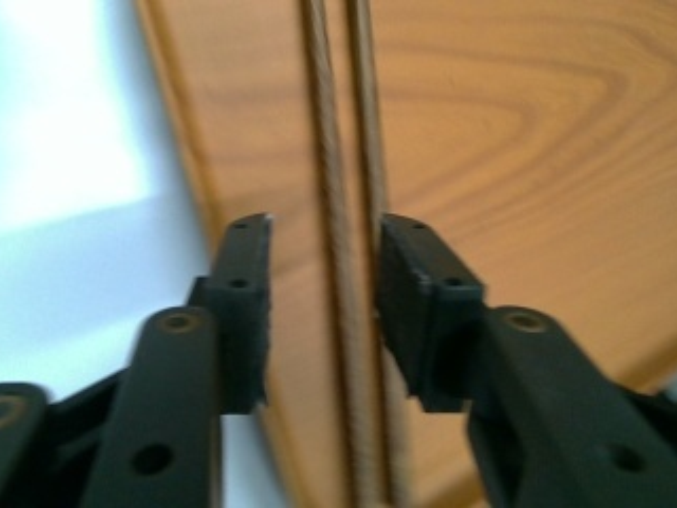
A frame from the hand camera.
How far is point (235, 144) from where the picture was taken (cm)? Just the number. 12.8
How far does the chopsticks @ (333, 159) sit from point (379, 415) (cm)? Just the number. 8.3
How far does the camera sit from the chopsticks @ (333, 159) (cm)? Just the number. 14.2
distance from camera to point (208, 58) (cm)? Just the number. 12.5
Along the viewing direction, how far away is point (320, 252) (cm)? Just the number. 14.1
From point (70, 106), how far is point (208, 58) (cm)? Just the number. 3.9
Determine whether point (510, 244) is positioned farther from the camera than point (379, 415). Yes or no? yes
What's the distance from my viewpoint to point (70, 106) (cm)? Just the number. 11.1
